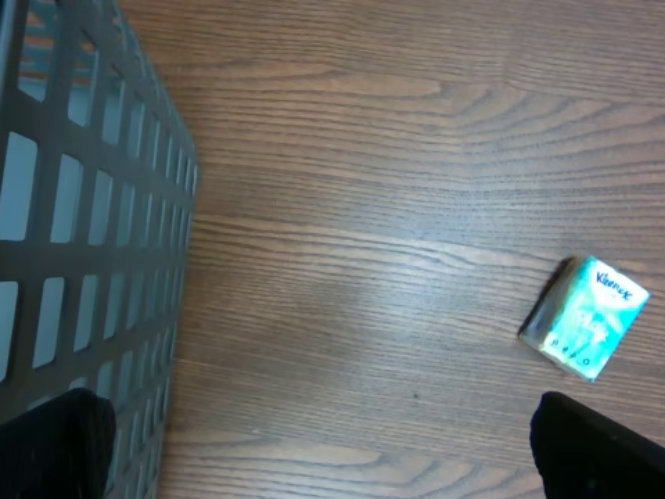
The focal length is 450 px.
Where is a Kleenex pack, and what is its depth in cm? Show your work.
Pixel: (586, 312)
Edge pixels: (554, 360), (614, 270)
Apparent span = √((614 - 554)² + (360 - 270)²) = 108 px
Actual span ≈ 7.5 cm
Distance from the camera = focal length · actual span / apparent span = 450 · 7.5 / 108 = 31.2 cm
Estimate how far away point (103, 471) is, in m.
0.099
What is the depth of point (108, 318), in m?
0.171
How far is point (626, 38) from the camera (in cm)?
33.9
